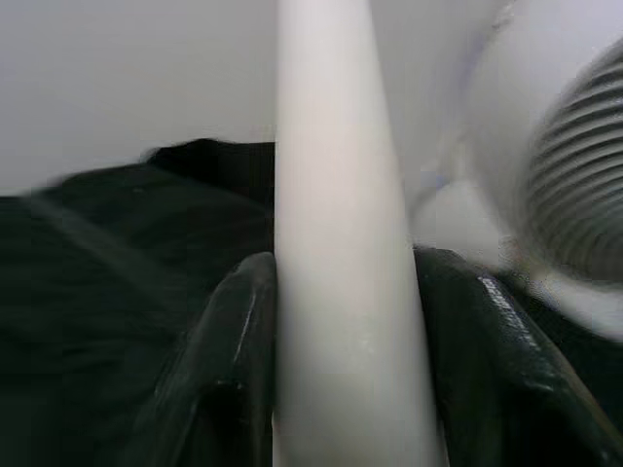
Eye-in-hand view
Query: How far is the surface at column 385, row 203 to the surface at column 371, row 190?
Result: 0.5 centimetres
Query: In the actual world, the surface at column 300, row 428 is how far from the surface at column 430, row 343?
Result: 3.0 centimetres
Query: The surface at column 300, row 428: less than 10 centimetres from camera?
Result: Yes
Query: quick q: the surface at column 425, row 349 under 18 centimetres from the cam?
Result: Yes
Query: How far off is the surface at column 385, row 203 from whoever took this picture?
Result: 9.1 centimetres
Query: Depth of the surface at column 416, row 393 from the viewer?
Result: 7.3 centimetres
